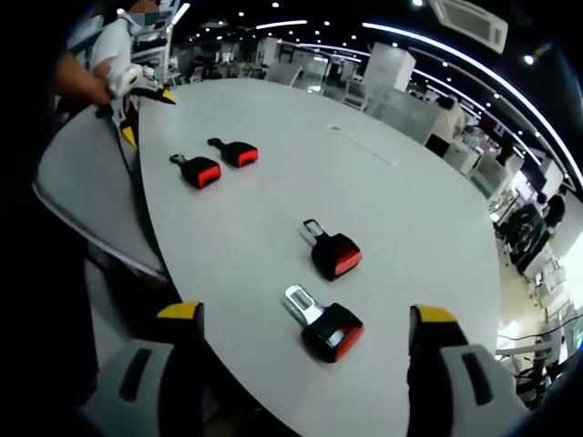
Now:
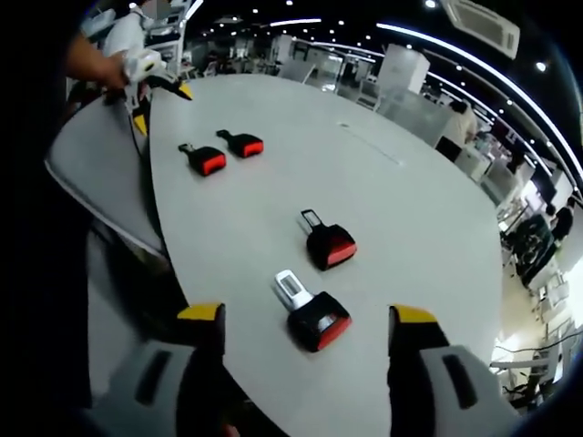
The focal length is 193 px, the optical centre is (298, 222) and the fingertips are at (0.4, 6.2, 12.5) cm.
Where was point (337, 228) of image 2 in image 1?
[341, 237]
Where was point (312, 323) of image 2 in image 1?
[327, 336]
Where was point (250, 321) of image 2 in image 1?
[263, 338]
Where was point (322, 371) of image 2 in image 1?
[339, 380]
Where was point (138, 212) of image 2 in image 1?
[132, 230]
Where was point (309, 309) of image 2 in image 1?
[322, 322]
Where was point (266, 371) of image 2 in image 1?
[284, 386]
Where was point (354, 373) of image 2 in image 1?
[371, 378]
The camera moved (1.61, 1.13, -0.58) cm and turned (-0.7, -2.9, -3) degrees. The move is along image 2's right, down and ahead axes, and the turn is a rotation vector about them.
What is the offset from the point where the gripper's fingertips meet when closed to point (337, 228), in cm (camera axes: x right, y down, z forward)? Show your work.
In image 1: (341, 237)
Lens distortion: small
Without the rotation = (341, 237) rotated by (0.7, 2.9, 3) degrees = (351, 237)
Shift in x = 351 - 337 = 14 px
Pixels from centre = 351 - 298 = 53 px
Depth = (focal length * move right - pixels from centre * move ahead) / shift = (193 * 1.61 - 53 * (-0.58)) / 14 = (310.73 - (-30.74)) / 14 = 341.47 / 14 = 24.4 cm
Right of the camera = (x - centre x) * depth / focal length = (337 - 298) * 24.4 / 193 = 4.9 cm
Down from the camera = (y - centre y) * depth / focal length = (228 - 222) * 24.4 / 193 = 0.8 cm
Offset = (right, down, depth) - fingertips = (4.9, 0.8, 24.4) - (0.4, 6.2, 12.5) = (4.5, -5.4, 11.9) cm
Would the fingertips close on that exact spot? no
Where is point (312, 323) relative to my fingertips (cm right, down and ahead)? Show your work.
In image 1: (327, 336)
Lens distortion: too large to triangulate
Depth ~ 15.8 cm
Right of the camera ~ 1.2 cm
Down from the camera ~ 9.2 cm
Offset = (right, down, depth) - fingertips = (1.2, 9.2, 15.8) - (0.4, 6.2, 12.5) = (0.8, 3.0, 3.3) cm
Would the fingertips close on that exact spot? no
